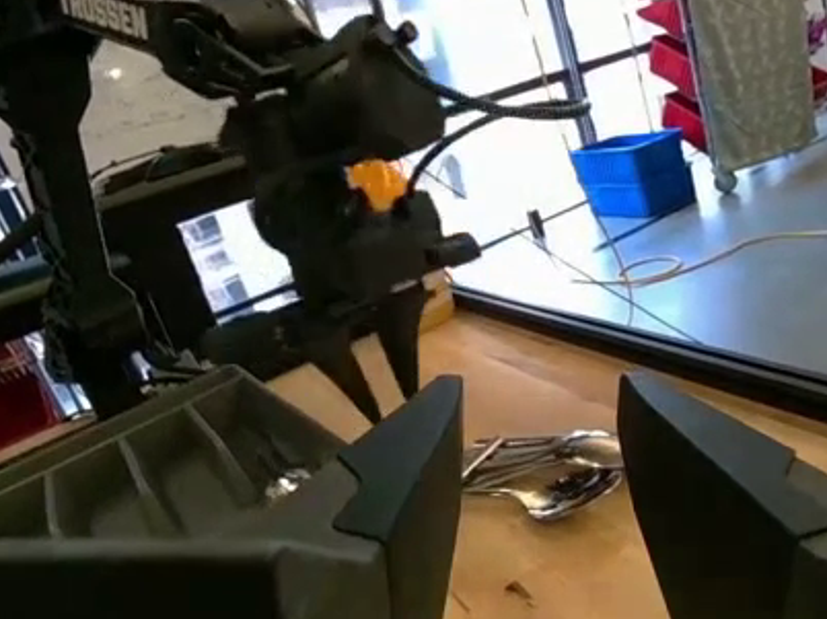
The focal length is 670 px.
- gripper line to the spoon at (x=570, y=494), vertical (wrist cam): down 7.7 inches
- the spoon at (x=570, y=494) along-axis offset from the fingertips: 9.2 inches
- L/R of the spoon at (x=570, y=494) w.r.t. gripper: right
